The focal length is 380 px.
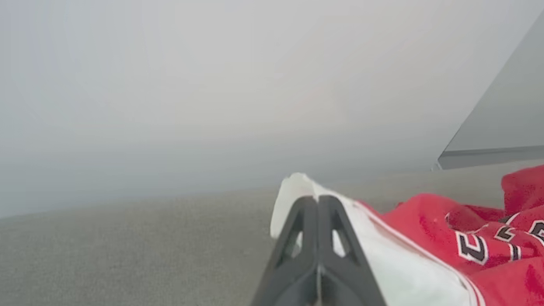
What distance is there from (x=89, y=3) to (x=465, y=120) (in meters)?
0.635

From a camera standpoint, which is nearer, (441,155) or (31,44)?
(31,44)

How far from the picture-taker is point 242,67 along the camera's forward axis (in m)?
0.541

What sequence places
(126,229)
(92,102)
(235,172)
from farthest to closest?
(235,172)
(92,102)
(126,229)

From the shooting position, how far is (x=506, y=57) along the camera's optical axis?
1.859 ft

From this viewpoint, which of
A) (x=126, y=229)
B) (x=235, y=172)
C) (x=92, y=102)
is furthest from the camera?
(x=235, y=172)

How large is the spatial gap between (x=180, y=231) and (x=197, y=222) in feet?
0.068

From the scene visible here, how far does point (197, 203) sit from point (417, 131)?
0.441m

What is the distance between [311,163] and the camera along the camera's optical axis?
2.455ft

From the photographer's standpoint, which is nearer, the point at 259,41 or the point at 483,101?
the point at 259,41

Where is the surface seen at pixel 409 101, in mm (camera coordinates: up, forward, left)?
(89, 629, -234)

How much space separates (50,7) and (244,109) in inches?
10.80

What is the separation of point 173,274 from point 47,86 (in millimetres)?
312

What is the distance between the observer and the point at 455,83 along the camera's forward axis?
1.983ft

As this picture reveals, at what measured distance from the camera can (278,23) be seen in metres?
0.486

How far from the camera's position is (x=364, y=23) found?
0.493 m

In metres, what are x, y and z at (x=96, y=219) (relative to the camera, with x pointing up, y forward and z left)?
(-0.074, 0.456, 0.194)

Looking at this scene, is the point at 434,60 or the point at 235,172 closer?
the point at 434,60

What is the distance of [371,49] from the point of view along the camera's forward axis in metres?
0.528

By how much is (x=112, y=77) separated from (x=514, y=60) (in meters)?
0.624

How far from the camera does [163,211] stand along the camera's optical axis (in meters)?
0.472

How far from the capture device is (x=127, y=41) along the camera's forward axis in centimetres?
49.4

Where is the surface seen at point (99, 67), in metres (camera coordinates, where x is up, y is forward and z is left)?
(0.111, 0.523, 0.222)
